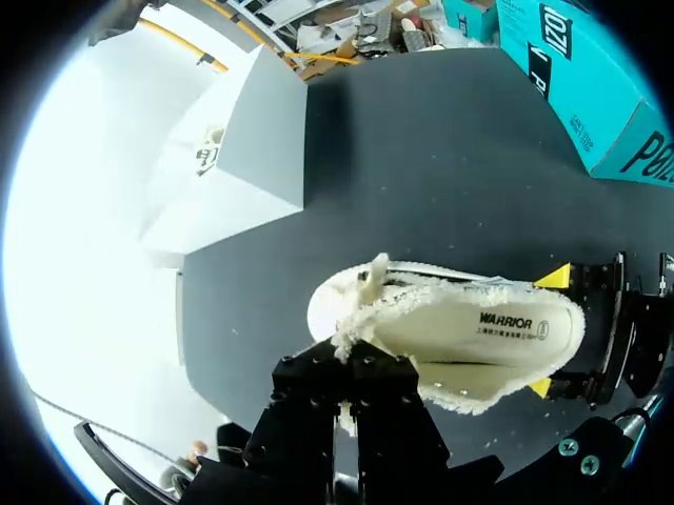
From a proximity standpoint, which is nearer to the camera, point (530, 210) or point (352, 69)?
point (530, 210)

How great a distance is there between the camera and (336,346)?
9.7 centimetres

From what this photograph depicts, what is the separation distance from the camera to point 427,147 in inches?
8.92

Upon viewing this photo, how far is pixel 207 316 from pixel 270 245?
0.221 meters

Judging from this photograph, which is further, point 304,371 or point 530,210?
point 530,210

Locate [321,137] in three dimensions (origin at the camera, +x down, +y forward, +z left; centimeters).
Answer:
(-18.5, 30.2, 3.3)

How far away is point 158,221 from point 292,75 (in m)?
0.336

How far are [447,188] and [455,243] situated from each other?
0.060 m

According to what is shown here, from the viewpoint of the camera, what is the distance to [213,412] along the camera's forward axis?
3.426ft

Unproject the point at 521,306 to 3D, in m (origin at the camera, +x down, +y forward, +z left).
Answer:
(0.041, 0.141, -0.151)

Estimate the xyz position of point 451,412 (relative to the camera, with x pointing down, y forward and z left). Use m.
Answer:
(0.162, 0.172, -0.113)

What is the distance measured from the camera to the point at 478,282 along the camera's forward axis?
0.594ft

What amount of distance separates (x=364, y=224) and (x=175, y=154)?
1.797 ft

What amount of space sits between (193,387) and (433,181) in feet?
2.187

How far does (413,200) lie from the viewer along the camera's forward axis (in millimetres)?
227

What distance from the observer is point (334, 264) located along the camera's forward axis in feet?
0.854

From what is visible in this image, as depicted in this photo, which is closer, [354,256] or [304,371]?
[304,371]

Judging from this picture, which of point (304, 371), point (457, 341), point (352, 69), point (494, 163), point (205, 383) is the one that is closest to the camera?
point (304, 371)

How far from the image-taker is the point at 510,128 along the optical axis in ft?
0.580

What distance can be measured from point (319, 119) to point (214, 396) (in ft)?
1.906

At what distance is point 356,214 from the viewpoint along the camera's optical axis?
25.7cm

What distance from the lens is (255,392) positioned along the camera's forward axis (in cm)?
29.6

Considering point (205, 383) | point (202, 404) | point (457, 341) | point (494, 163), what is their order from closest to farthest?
point (457, 341)
point (494, 163)
point (205, 383)
point (202, 404)
